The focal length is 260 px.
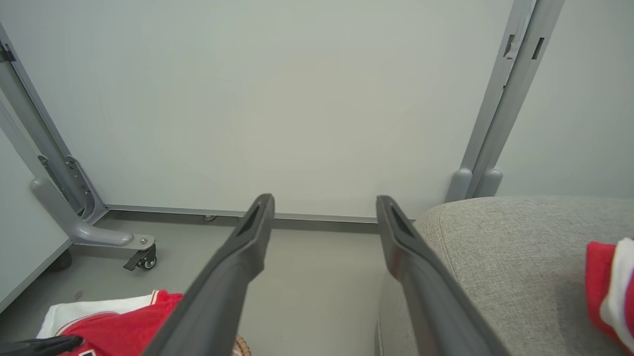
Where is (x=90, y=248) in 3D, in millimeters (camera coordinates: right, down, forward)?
(-623, 195, 679)

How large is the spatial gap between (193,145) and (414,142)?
489 mm

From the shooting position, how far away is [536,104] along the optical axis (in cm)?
47.1

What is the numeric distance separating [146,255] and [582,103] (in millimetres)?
975

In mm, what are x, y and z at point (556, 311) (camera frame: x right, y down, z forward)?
(180, 100, 182)

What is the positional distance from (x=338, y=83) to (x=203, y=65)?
25.9 centimetres

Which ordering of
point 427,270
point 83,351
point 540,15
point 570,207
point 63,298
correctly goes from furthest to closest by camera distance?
point 63,298
point 540,15
point 570,207
point 83,351
point 427,270

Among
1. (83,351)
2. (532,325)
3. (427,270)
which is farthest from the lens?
(83,351)

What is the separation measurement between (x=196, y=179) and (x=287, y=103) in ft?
1.028

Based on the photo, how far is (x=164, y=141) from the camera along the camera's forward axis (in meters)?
0.582

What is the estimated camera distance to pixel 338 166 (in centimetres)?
58.4

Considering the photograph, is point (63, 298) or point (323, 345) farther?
point (63, 298)

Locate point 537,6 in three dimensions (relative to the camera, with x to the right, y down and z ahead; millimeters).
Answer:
(355, -277, 393)

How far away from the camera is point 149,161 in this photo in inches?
24.29

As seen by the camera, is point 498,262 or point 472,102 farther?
point 472,102

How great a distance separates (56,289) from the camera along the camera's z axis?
0.576m

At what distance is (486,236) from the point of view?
0.845 ft

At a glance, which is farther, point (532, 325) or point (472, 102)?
point (472, 102)

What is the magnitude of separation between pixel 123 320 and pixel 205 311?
0.274 metres

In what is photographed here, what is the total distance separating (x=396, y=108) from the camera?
0.501 metres

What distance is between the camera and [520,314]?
0.190 meters

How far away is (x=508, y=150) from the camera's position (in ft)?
1.733

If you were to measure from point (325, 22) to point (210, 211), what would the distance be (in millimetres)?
539
